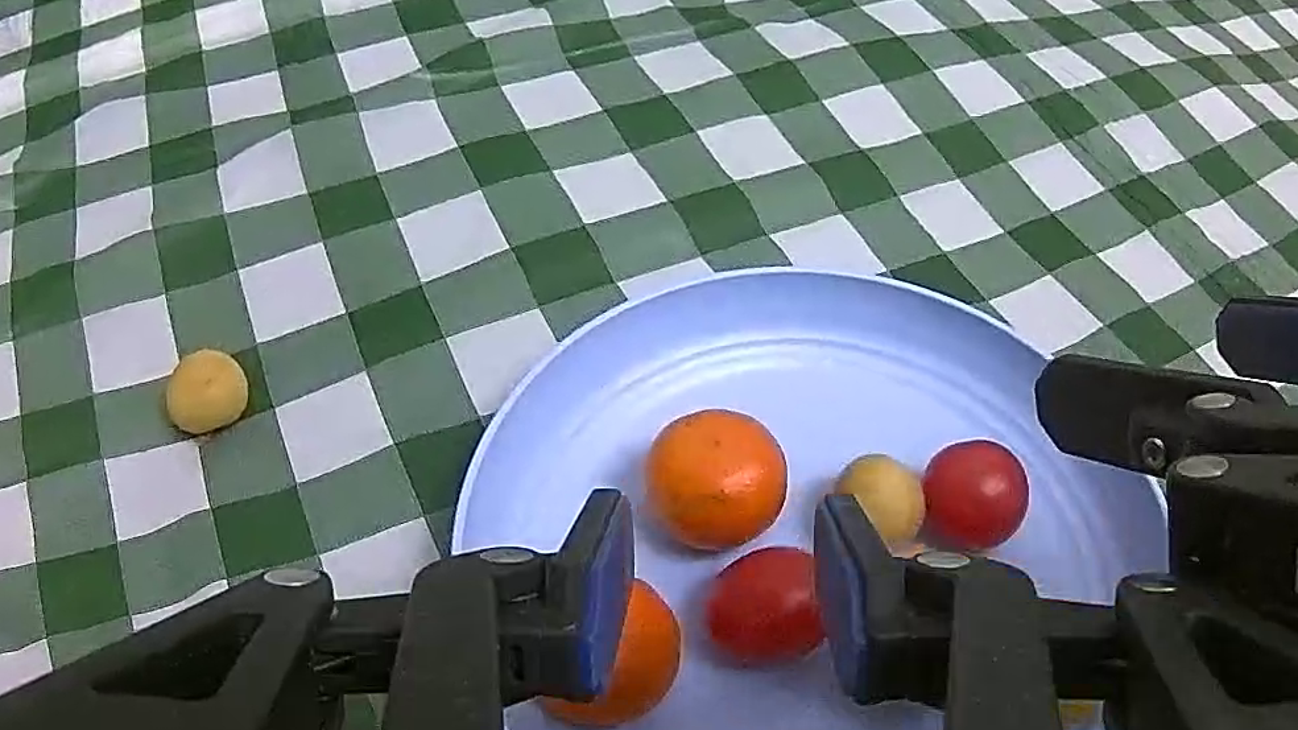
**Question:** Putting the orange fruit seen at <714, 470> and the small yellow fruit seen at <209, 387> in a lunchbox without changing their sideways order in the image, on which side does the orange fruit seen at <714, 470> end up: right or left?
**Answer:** right

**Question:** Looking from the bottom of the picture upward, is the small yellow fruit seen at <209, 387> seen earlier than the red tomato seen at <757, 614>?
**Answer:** no

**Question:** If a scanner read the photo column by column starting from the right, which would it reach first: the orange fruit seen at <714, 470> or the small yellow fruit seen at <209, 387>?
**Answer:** the orange fruit

